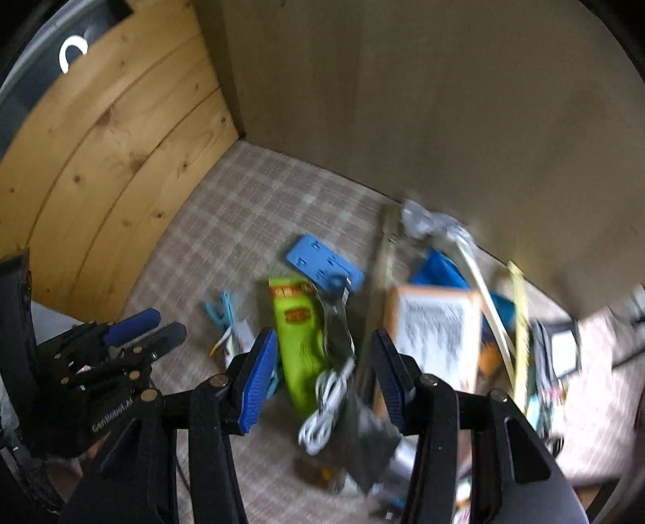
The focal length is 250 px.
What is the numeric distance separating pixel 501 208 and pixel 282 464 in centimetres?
32.6

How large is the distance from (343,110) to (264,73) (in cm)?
10.1

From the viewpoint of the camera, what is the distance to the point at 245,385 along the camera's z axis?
78mm

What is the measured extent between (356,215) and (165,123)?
0.257 meters

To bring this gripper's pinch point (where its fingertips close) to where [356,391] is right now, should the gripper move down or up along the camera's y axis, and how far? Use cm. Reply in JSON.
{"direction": "down", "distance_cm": 5.7}

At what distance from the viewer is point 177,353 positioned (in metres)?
0.225

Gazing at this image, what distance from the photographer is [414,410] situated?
0.220 ft

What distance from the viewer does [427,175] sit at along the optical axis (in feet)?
0.731

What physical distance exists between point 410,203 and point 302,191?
0.392ft

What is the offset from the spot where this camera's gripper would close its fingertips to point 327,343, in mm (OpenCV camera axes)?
(2, 28, 79)

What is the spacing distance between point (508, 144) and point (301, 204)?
0.217 meters

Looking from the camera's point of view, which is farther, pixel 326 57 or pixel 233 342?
pixel 233 342

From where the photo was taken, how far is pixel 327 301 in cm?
22.3

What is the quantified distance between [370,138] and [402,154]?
1.37 inches

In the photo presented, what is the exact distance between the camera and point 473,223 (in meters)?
0.228

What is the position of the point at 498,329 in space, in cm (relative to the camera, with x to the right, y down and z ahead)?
(15.6, 5.4, 17.7)

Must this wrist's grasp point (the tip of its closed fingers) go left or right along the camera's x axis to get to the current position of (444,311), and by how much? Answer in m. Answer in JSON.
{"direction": "right", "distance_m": 0.086}

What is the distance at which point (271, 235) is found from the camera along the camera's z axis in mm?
256

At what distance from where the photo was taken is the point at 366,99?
18.2 cm

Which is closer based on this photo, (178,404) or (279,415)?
(178,404)

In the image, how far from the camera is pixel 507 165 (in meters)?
0.158

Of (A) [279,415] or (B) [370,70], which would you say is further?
(A) [279,415]

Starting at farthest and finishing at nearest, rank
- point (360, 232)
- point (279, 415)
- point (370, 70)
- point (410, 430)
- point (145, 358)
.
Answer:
1. point (360, 232)
2. point (279, 415)
3. point (370, 70)
4. point (145, 358)
5. point (410, 430)

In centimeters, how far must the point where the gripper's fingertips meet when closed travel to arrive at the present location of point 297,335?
8.5

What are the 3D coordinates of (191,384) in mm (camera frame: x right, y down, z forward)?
(-139, 122, 214)

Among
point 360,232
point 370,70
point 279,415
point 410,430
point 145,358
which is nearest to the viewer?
point 410,430

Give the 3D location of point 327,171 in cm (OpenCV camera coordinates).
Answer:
(0.5, -11.2, 27.4)
